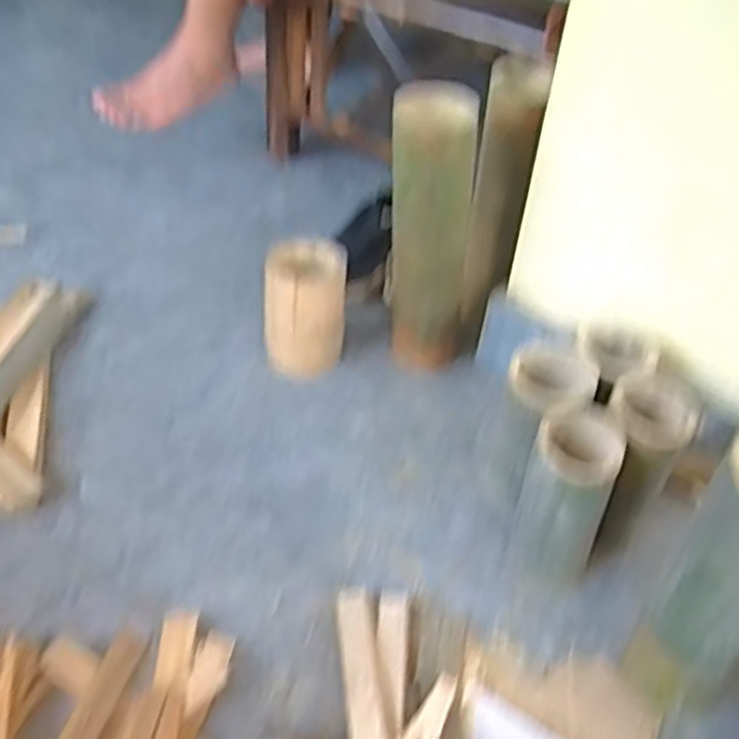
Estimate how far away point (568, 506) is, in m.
0.652
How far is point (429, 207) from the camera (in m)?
0.807
